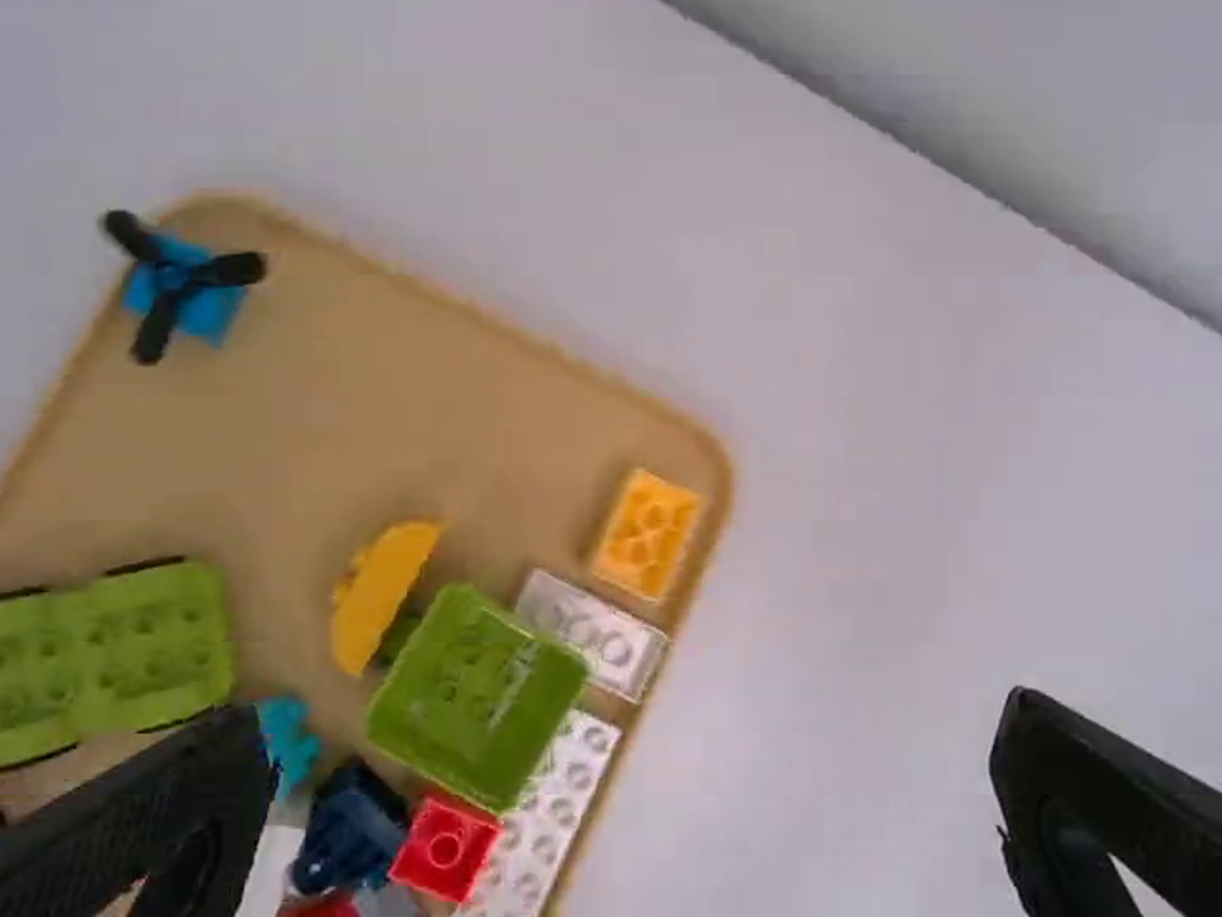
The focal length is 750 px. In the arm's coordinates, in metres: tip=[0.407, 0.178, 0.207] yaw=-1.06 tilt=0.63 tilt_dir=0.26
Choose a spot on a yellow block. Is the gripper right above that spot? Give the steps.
Yellow block: pixel (367, 600)
Spot straight below the gripper: (539, 632)
Error right in the image: about -0.064 m
Error up in the image: about 0.012 m
Image right, in the arm's axes = (cos(yaw), sin(yaw)) = (cos(-1.06), sin(-1.06)) = (0.489, -0.872)
Image up, in the arm's axes = (-sin(yaw), cos(yaw)) = (0.872, 0.489)
Move = error right * image right + error up * image up = -0.064 * (0.489, -0.872) + 0.012 * (0.872, 0.489) = (-0.021, 0.062) m
Goal = tip + move = (0.407, 0.178) + (-0.021, 0.062) = (0.386, 0.240) m
Length of the move = sqrt((-0.021)^2 + 0.062^2) = 0.065 m
Lined up (within 0.02 m)? 0.065 >= 0.02, so no
